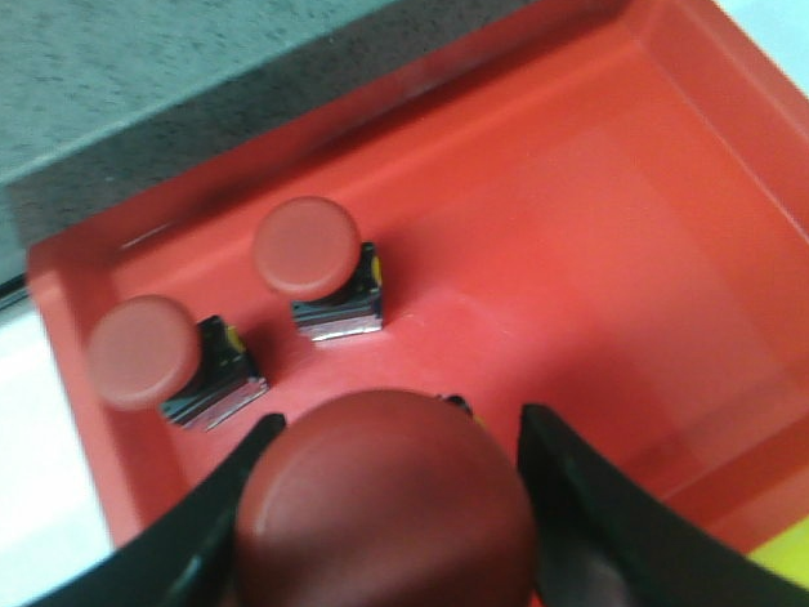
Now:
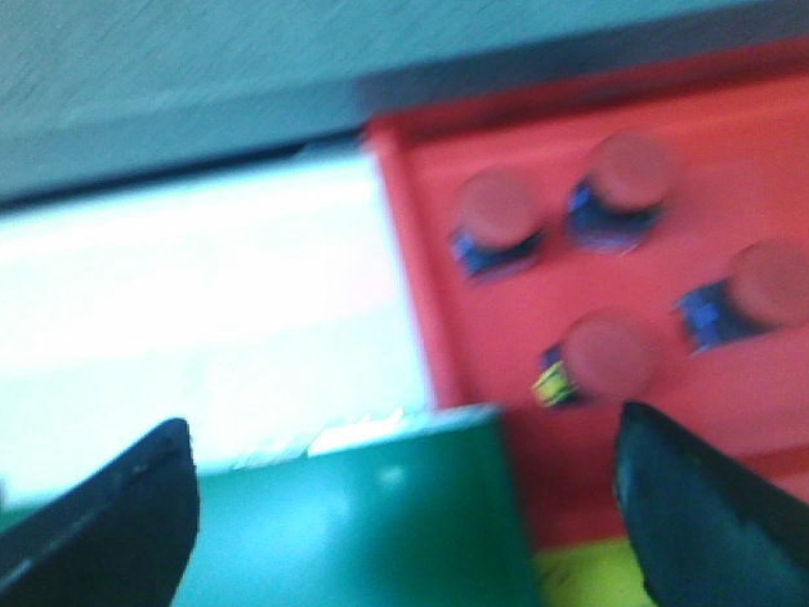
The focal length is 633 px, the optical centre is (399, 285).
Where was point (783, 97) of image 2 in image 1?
[511, 94]
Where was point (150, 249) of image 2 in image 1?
out of view
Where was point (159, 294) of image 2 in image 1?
out of view
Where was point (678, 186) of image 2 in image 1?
[420, 229]
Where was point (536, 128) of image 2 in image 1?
[247, 208]
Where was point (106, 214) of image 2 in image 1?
out of view
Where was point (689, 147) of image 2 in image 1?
[423, 181]
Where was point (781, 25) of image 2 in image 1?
[445, 23]
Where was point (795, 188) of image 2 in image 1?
[548, 194]
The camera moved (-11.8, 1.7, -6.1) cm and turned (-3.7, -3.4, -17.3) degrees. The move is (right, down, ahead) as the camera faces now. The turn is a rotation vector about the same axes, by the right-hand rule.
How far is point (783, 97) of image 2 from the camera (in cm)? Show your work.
Match in image 1: (511, 94)
Lens distortion: small
Without the rotation = (511, 94) rotated by (3.7, 3.4, 17.3) degrees = (612, 95)
Disparity in x = 612 − 783 = -171 px
Pixels from centre = 612 − 399 = 213 px
Depth = (focal length × move right − pixels from centre × move ahead) ÷ disparity = (633 × (-11.8) − 213 × (-6.1)) ÷ (-171) = (-7469.4 − (-1299.3)) ÷ (-171) = -6170.1 ÷ (-171) = 36.1 cm
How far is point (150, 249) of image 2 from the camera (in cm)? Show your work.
Match in image 1: out of view, so can't triangulate
Depth ≈ 36.9 cm
